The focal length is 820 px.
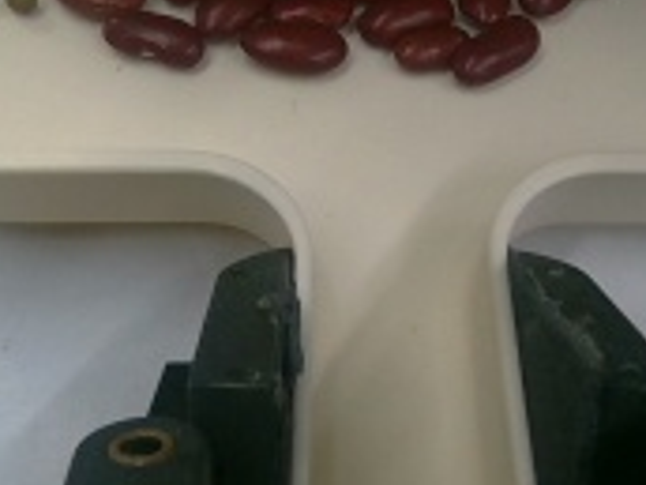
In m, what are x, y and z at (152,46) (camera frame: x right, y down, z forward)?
(-0.026, -0.029, 0.126)

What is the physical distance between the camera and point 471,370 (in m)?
0.10

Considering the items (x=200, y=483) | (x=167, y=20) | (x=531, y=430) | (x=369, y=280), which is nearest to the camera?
(x=200, y=483)

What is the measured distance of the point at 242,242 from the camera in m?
0.11

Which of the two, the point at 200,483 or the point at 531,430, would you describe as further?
the point at 531,430

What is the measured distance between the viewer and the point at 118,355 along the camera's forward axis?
0.379ft

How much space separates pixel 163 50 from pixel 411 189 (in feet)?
0.14

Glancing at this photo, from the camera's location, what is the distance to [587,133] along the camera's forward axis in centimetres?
12.1

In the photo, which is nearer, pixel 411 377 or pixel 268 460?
pixel 268 460

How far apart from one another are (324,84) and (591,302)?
0.06 meters

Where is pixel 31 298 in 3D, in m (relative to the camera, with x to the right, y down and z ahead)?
(-0.043, 0.008, 0.119)

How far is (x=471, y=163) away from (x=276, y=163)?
0.091 ft

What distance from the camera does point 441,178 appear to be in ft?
0.38

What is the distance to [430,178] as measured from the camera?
11.6 cm

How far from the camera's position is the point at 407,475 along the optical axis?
0.09m

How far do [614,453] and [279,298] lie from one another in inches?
1.42

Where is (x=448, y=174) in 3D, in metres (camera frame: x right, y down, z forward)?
(0.018, -0.009, 0.116)

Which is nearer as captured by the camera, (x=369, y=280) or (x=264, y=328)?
(x=264, y=328)

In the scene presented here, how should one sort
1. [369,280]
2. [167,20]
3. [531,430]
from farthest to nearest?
1. [167,20]
2. [369,280]
3. [531,430]

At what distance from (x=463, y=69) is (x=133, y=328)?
0.201 ft

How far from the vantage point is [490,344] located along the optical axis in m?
0.10

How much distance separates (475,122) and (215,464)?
0.07 metres

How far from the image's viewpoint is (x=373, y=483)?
9.4 cm
